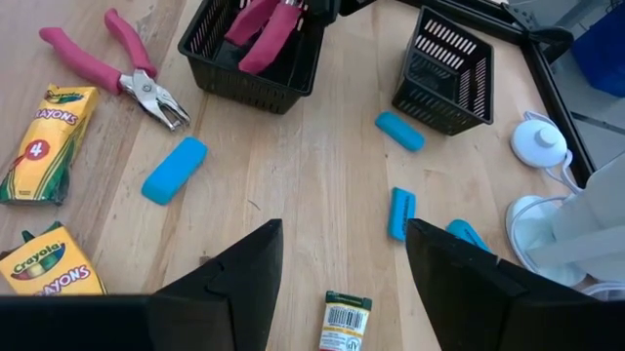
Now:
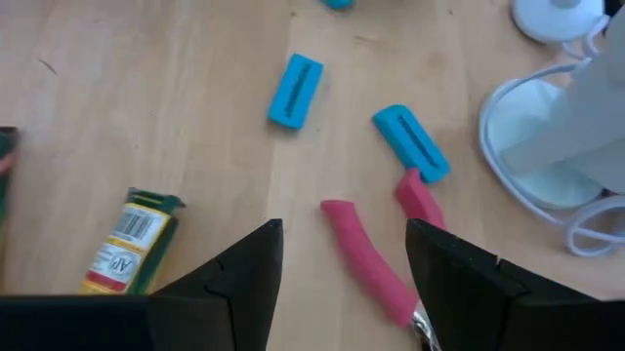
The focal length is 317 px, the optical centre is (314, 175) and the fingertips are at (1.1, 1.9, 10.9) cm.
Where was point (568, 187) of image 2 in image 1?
[570, 276]
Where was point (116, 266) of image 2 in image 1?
[351, 347]
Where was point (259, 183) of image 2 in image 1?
[391, 280]
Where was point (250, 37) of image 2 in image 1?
[364, 175]
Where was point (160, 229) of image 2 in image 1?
[366, 321]
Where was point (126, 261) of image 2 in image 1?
[356, 343]
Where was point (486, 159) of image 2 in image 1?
[517, 254]
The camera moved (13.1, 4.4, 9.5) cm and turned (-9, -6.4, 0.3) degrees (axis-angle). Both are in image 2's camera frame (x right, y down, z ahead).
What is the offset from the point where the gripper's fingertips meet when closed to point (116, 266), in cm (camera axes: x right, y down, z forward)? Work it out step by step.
Match in image 1: (351, 347)
Lens distortion: small
Without the rotation = (351, 347) rotated by (9, 6.4, -0.3) degrees = (384, 289)
Parallax in x = 384 - 116 = 268 px
Pixels from centre = 384 - 314 = 70 px
Depth = (focal length * move right - pixels from centre * move ahead) / parallax = (317 * 13.1 - 70 * 9.5) / 268 = (4152.7 - 665) / 268 = 3487.7 / 268 = 13.0 cm
Right of the camera = (x - centre x) * depth / focal length = (116 - 314) * 13.0 / 317 = -8.1 cm
Down from the camera = (y - centre y) * depth / focal length = (266 - 175) * 13.0 / 317 = 3.7 cm
Offset = (right, down, depth) - fingertips = (-8.1, 3.7, 13.0) - (1.1, 1.9, 10.9) = (-9.2, 1.8, 2.1) cm
Would closing now pinch that exact spot? no
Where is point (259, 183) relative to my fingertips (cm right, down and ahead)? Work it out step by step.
Match in image 1: (391, 280)
Lens distortion: small
Without the rotation = (391, 280) rotated by (9, 6.4, -0.3) degrees = (426, 229)
Parallax in x = 426 - 259 = 167 px
Pixels from centre = 426 - 314 = 112 px
Depth = (focal length * move right - pixels from centre * move ahead) / parallax = (317 * 13.1 - 112 * 9.5) / 167 = (4152.7 - 1064) / 167 = 3088.7 / 167 = 18.5 cm
Right of the camera = (x - centre x) * depth / focal length = (259 - 314) * 18.5 / 317 = -3.2 cm
Down from the camera = (y - centre y) * depth / focal length = (183 - 175) * 18.5 / 317 = 0.5 cm
Offset = (right, down, depth) - fingertips = (-3.2, 0.5, 18.5) - (1.1, 1.9, 10.9) = (-4.3, -1.4, 7.6) cm
Would closing now pinch that exact spot? no
